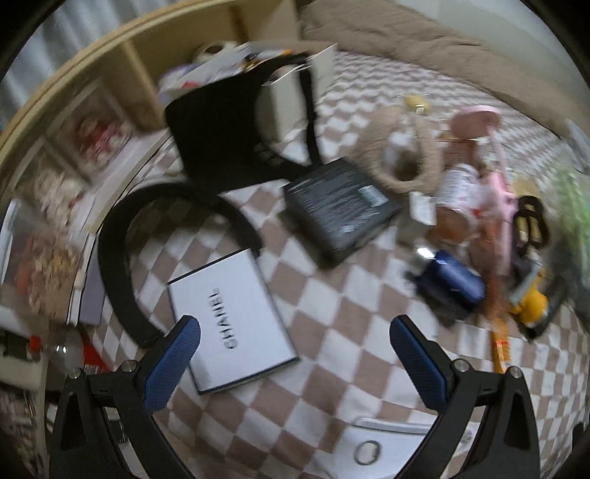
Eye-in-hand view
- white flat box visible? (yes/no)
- yes
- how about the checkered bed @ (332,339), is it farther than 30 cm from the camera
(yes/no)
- no
